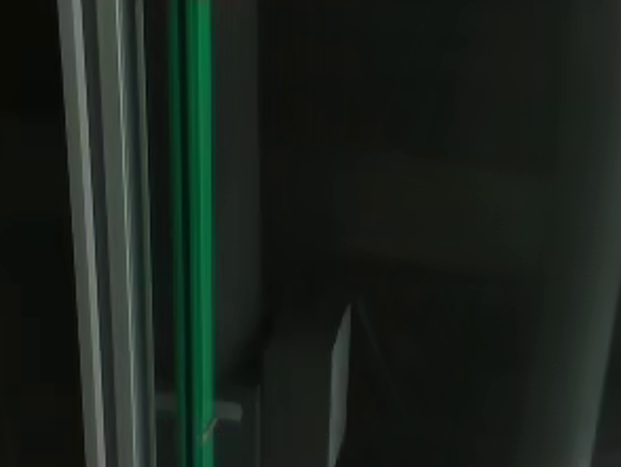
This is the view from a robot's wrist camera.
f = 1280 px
depth of the point at (527, 144): 2.19 meters
true distance the point at (527, 144) to the point at (389, 267): 0.33 meters
the point at (336, 442) depth estimate: 2.32 meters
depth to the point at (189, 311): 1.99 meters
